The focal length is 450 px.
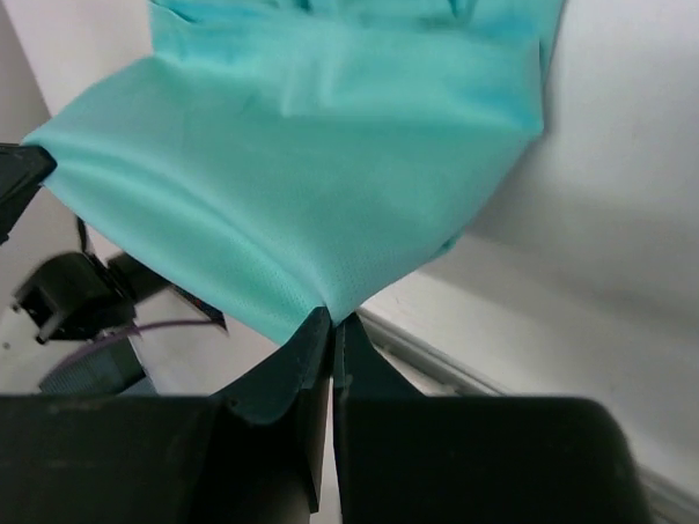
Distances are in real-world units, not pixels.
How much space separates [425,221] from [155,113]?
18.5 centimetres

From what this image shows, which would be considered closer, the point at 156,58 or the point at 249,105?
the point at 249,105

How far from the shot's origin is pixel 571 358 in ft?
0.748

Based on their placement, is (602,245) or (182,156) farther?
(182,156)

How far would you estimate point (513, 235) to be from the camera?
0.217 metres

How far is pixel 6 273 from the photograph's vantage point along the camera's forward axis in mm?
722

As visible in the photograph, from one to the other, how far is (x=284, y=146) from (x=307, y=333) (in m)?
0.123

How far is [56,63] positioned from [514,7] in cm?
52.8

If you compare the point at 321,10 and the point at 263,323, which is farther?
the point at 321,10

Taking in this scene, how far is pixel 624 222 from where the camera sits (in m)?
0.179

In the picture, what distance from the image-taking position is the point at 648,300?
0.187m

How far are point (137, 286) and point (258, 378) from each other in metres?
0.467

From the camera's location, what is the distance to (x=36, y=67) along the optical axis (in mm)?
558

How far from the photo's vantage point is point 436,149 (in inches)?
7.30

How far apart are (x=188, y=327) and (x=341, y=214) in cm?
52.8

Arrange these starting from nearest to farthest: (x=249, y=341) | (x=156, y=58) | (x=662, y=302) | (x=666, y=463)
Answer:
(x=662, y=302) → (x=666, y=463) → (x=156, y=58) → (x=249, y=341)

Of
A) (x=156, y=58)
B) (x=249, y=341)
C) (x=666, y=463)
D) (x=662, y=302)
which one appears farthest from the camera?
(x=249, y=341)

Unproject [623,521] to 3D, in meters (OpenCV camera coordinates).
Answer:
(0.019, 0.018, 0.030)

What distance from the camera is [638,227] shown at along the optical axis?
0.177 m

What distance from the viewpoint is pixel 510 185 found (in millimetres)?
206

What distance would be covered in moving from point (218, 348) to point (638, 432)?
487 mm

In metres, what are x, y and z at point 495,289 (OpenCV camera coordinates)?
(0.078, 0.015, 0.240)

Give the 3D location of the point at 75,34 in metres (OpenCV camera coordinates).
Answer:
(-0.261, -0.217, 0.434)
